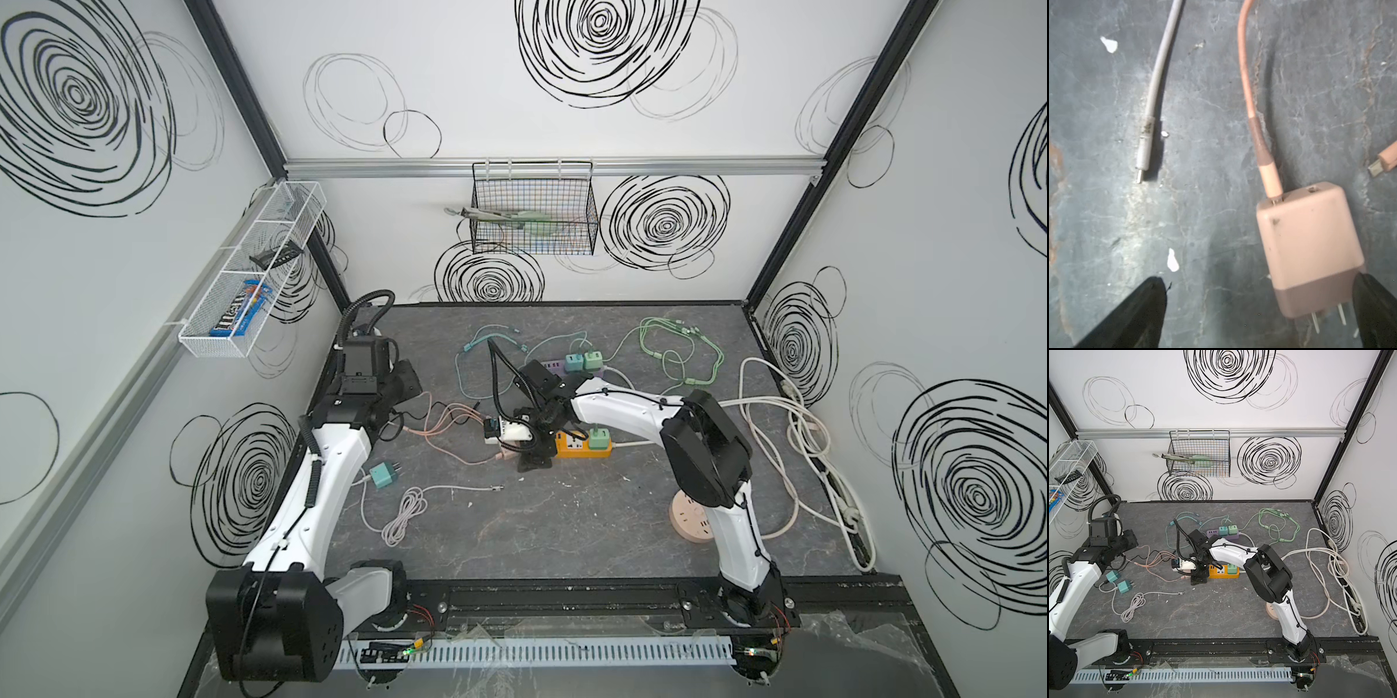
Tell me the gap between the fingertips and the plug near (1307, 253). I need it in m.
0.026 m
